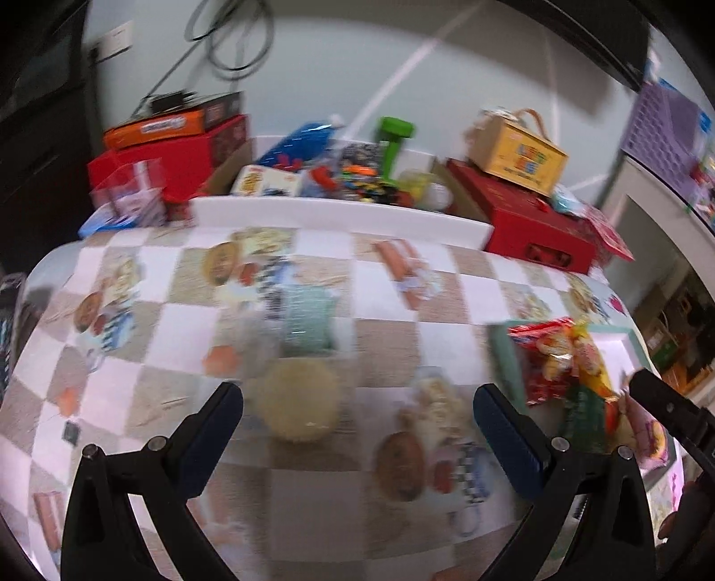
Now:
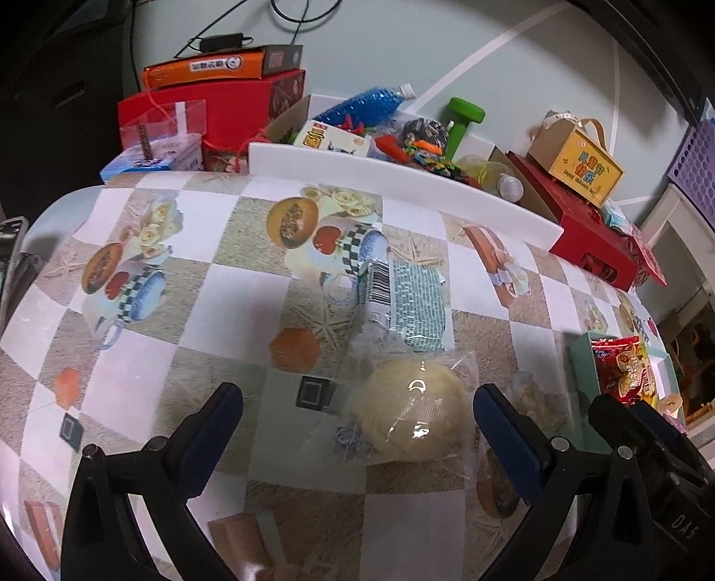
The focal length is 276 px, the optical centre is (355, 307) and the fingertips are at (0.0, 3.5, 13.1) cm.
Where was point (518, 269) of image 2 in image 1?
[431, 273]
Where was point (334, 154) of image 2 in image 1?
[258, 199]
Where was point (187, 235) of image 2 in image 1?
[148, 282]
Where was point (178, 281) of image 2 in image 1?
[142, 318]
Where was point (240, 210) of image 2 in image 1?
[184, 258]
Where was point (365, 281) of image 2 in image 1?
[268, 304]
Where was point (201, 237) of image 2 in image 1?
[157, 283]
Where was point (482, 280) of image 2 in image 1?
[387, 289]
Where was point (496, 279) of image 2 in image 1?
[403, 285]
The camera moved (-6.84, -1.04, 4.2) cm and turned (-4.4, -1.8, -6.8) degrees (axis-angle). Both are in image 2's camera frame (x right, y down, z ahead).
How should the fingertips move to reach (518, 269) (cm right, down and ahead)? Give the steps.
Match in image 1: (431, 273)
Lens distortion: too large to triangulate
Depth ≈ 24.2 cm
Right of the camera ≈ 16.5 cm
Down from the camera ≈ -3.9 cm
From the fingertips = (right, down, depth) - fingertips = (16.5, -3.9, 24.2) - (0.0, 3.5, 13.1) = (16.5, -7.4, 11.1) cm
Would the fingertips close on that exact spot? no
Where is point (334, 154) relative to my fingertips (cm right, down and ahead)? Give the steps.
Match in image 1: (258, 199)
Lens distortion: too large to triangulate
Depth ≈ 24.4 cm
Right of the camera ≈ -2.2 cm
Down from the camera ≈ -15.3 cm
From the fingertips = (right, down, depth) - fingertips = (-2.2, -15.3, 24.4) - (0.0, 3.5, 13.1) = (-2.2, -18.8, 11.3) cm
Would the fingertips close on that exact spot? no
